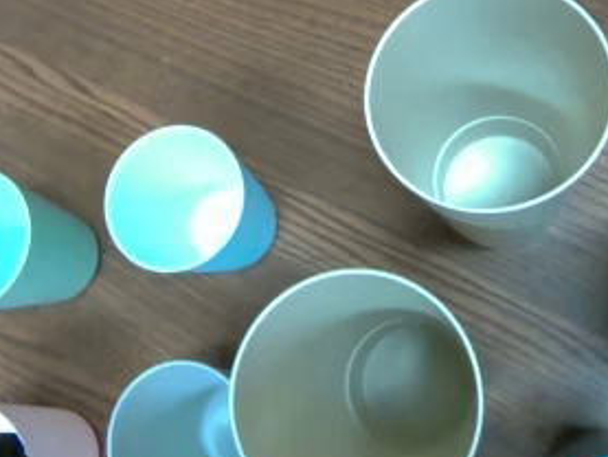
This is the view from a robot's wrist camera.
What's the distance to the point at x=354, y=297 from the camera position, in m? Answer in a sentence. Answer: Along the camera's viewing axis, the point at x=354, y=297 is 0.293m out.
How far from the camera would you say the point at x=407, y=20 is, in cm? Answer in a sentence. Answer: The estimated depth of the point at x=407, y=20 from the camera is 26.5cm.
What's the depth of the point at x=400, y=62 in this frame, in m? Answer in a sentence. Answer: The point at x=400, y=62 has a depth from the camera of 0.281m.
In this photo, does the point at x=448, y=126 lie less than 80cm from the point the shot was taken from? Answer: yes
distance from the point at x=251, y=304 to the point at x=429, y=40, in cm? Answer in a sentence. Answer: The direct distance between the point at x=251, y=304 and the point at x=429, y=40 works out to 21.4cm.
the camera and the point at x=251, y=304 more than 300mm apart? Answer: yes
